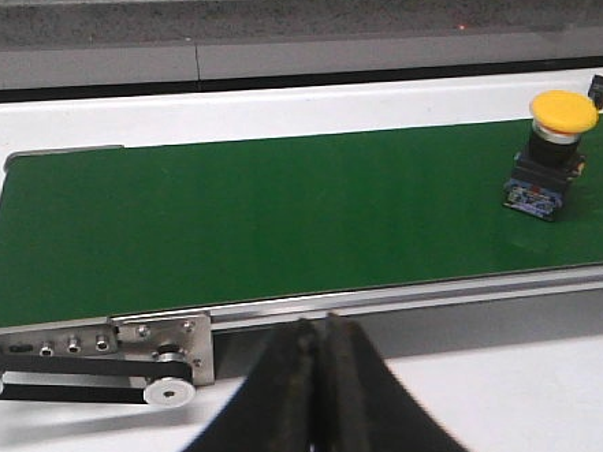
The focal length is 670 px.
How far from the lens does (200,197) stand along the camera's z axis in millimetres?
435

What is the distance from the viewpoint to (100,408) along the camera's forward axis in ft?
1.32

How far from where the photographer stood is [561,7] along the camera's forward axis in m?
0.63

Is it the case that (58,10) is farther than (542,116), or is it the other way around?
(58,10)

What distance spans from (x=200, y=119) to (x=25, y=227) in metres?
0.24

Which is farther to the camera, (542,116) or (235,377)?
(235,377)

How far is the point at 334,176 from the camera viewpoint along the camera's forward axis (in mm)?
452

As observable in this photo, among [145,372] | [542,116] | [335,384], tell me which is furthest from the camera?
[542,116]

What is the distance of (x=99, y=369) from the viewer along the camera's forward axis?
358mm

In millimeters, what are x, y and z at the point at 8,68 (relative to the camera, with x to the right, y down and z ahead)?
(-261, -141, 607)

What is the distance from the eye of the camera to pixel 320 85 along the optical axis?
0.66 meters

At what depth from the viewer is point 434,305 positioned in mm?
399

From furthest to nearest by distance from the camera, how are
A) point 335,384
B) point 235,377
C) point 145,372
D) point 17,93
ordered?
1. point 17,93
2. point 235,377
3. point 145,372
4. point 335,384

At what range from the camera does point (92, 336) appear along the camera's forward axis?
14.31 inches

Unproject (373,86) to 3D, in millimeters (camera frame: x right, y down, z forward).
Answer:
(72, -138, 660)

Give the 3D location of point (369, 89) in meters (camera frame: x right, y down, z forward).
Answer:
(0.067, -0.135, 0.655)

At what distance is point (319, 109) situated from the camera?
0.63m

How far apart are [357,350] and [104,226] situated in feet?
1.10

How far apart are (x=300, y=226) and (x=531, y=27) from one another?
37.4 cm

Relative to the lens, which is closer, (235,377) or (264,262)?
(264,262)

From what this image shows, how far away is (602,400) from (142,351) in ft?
0.91

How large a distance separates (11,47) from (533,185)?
453 millimetres

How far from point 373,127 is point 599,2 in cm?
24.9
